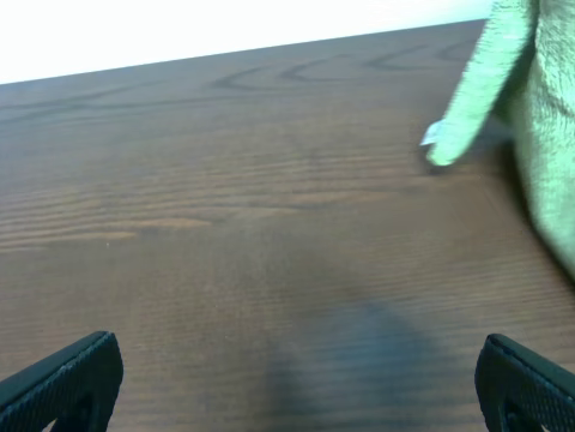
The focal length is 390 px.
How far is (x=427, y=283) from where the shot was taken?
260 millimetres

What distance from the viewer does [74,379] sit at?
0.078 metres

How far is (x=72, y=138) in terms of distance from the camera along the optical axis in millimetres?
435

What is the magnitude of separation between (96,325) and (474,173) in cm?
32.0

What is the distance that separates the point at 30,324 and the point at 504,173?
385mm

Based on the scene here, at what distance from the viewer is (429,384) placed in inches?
8.43

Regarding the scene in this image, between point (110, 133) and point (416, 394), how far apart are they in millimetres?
395

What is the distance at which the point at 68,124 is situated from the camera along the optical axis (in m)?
0.458

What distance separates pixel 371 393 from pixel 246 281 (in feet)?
0.364

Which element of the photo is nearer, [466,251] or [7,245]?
[466,251]

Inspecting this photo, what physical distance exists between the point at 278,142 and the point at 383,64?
205 millimetres

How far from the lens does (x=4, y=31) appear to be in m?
0.525

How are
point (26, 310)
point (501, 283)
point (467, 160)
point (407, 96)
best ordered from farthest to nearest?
1. point (407, 96)
2. point (467, 160)
3. point (26, 310)
4. point (501, 283)

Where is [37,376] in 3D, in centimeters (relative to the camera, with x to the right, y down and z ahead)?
(-4.5, 2.9, 7.0)

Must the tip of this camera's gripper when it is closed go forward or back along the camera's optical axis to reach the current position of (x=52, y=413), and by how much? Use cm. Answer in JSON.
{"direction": "back", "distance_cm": 2.3}

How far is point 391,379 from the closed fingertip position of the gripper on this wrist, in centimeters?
14.8

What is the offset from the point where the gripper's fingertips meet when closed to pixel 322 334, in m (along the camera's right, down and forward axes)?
(0.021, 0.040, 0.147)

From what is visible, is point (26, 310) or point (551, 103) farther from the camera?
point (26, 310)

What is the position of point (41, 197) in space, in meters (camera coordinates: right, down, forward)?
(-0.229, -0.017, 0.364)

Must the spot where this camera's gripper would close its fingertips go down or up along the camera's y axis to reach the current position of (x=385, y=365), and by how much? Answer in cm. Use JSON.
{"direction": "down", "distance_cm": 5.3}

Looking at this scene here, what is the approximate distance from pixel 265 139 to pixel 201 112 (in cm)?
10.1

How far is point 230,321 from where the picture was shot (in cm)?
25.4

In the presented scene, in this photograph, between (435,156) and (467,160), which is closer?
(435,156)

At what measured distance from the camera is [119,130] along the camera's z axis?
43.8cm

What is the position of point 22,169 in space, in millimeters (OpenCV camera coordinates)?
(-270, -47, 399)

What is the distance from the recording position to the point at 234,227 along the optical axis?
1.032 ft

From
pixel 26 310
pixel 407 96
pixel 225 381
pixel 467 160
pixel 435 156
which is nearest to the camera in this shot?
pixel 225 381
